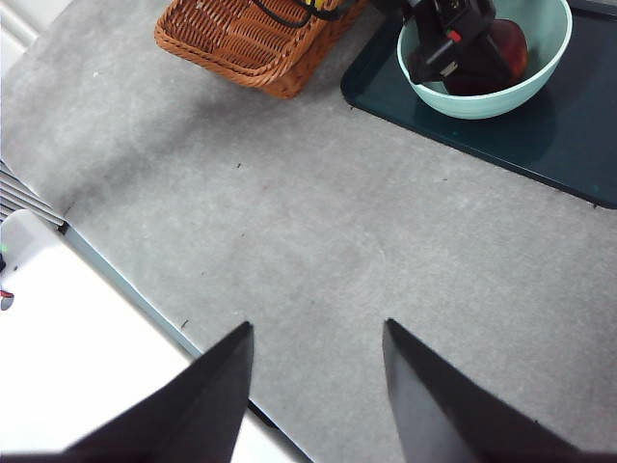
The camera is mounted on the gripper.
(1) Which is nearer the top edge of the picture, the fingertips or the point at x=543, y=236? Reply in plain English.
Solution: The point at x=543, y=236 is closer to the top edge than the fingertips.
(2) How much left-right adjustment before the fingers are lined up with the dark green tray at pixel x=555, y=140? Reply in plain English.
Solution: Compared with the fingertips, the dark green tray at pixel x=555, y=140 sits off to the side by 0.178 metres to the right.
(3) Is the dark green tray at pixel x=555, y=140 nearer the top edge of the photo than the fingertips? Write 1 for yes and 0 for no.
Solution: 1.
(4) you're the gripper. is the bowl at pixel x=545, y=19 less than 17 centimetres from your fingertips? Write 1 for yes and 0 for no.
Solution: 0
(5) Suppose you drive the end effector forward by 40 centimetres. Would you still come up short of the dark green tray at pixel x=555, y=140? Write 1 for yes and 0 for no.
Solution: 0
